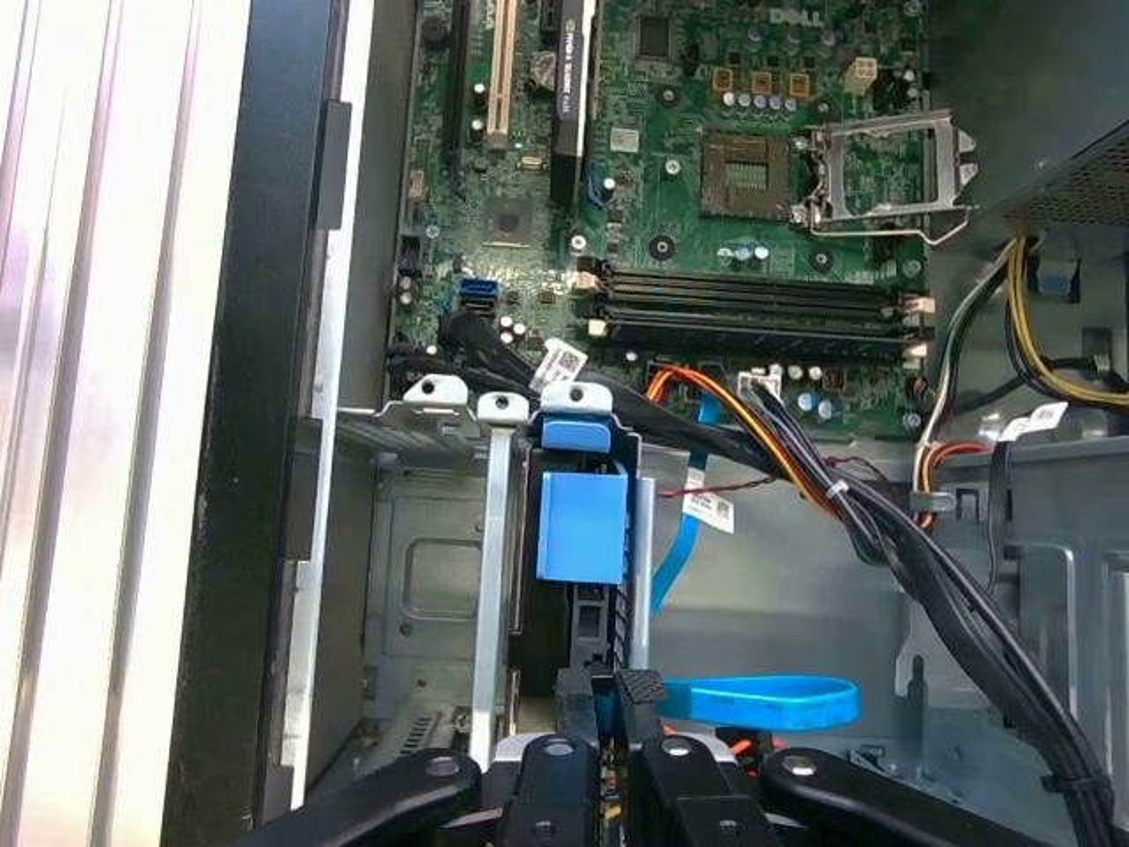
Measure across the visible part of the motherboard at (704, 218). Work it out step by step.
Actual size ≈ 22.4 cm
Edges: (403, 218), (897, 218)
Size in the image = 897 - 403 = 494 px
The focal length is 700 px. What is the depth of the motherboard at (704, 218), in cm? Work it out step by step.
Depth = focal length * actual size / size in the image = 700 * 22.4 / 494 = 31.7 cm
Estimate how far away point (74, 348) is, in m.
0.326
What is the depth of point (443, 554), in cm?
32.0
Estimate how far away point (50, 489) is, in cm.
31.8
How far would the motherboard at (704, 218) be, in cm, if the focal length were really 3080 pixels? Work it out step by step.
Depth = focal length * actual size / size in the image = 3080 * 22.4 / 494 = 139.7 cm
